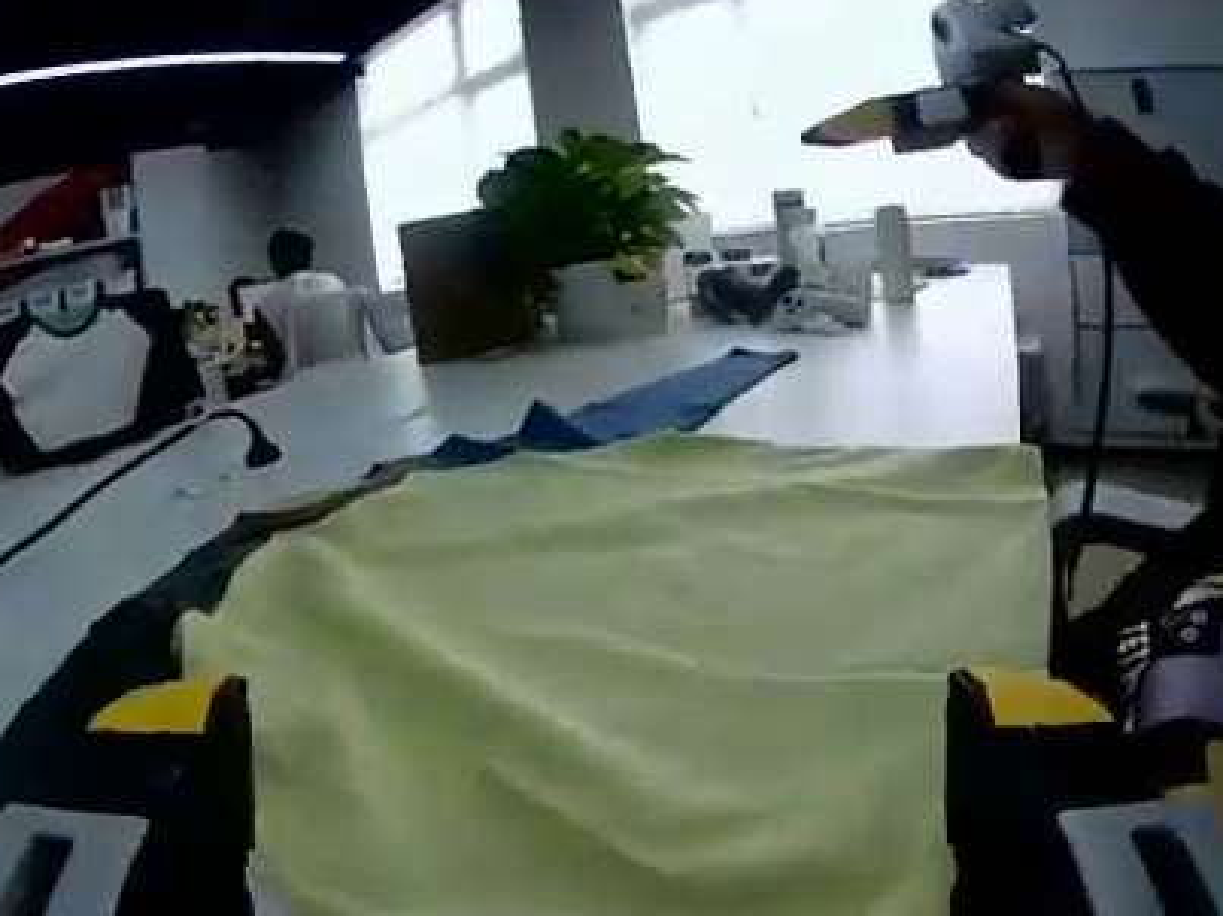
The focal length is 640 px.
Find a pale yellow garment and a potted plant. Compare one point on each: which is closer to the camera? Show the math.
Pale yellow garment: pixel (599, 711), depth ≈ 18.2 cm
Potted plant: pixel (587, 210), depth ≈ 100.1 cm
Comparison: 18.2 < 100.1
Answer: pale yellow garment
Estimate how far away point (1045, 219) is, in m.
1.79
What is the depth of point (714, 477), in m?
0.36
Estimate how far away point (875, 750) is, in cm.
14.4
